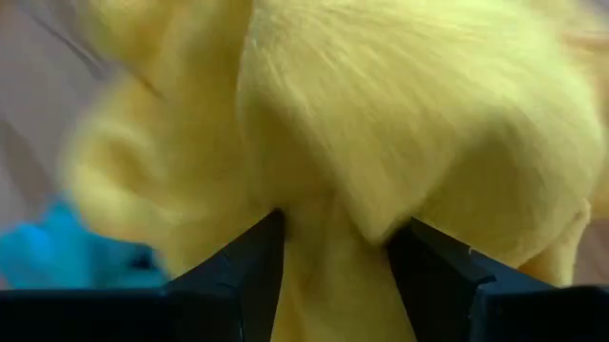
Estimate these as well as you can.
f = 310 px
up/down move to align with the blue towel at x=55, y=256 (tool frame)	down: 58 millimeters
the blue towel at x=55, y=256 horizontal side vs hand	left
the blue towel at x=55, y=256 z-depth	186 millimeters
